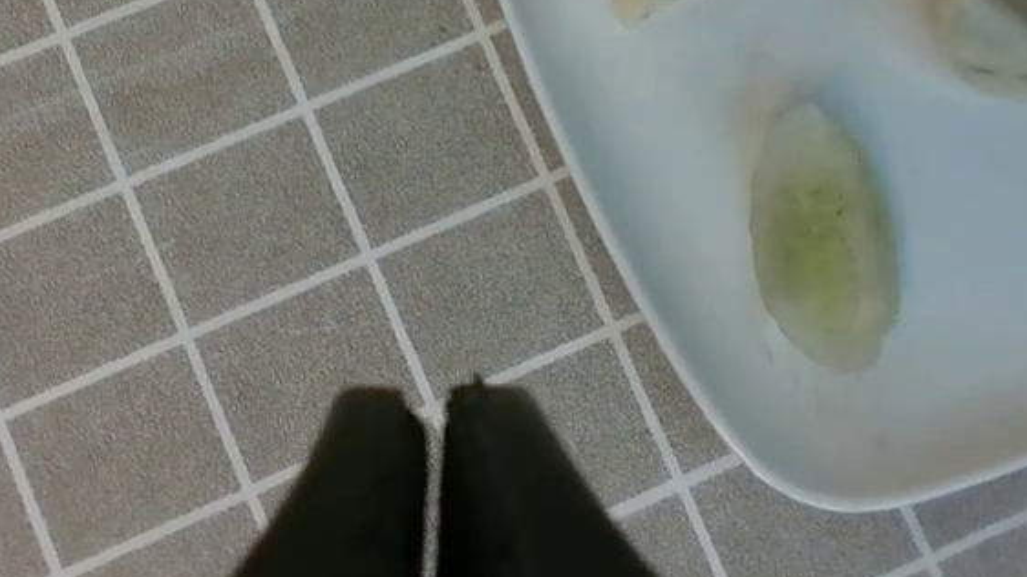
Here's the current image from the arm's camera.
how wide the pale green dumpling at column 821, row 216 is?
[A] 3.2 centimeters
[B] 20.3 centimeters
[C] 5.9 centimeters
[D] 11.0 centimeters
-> A
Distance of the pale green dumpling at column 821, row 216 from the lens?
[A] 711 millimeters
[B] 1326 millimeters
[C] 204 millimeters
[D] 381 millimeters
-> D
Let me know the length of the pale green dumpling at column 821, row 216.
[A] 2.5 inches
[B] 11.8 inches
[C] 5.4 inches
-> A
